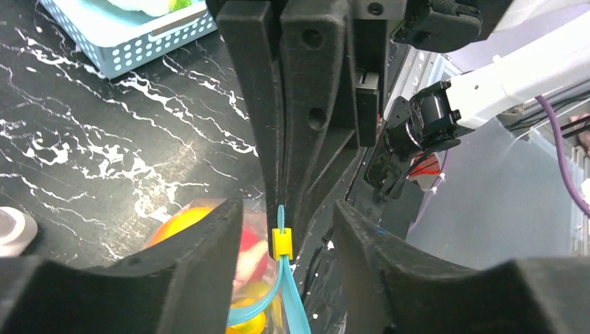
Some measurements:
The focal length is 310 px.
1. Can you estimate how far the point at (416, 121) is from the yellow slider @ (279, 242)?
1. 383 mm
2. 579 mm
1
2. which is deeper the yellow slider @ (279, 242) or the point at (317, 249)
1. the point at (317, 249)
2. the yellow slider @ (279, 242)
1
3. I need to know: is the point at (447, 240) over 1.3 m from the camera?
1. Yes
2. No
2
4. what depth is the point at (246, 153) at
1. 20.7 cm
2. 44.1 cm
2
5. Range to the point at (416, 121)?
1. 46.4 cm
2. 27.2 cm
1
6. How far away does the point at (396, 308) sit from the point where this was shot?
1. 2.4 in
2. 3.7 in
1
